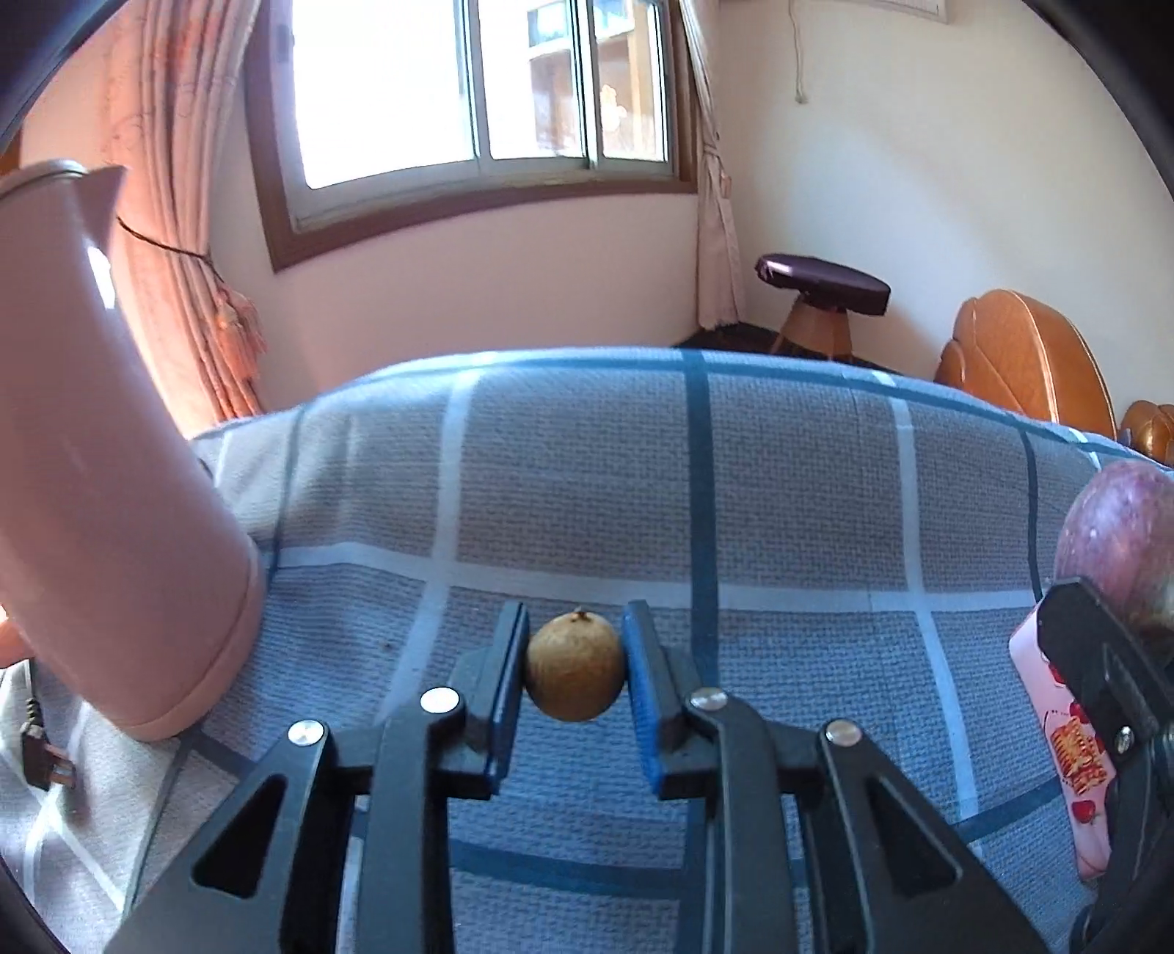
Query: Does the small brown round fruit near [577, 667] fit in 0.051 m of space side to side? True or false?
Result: true
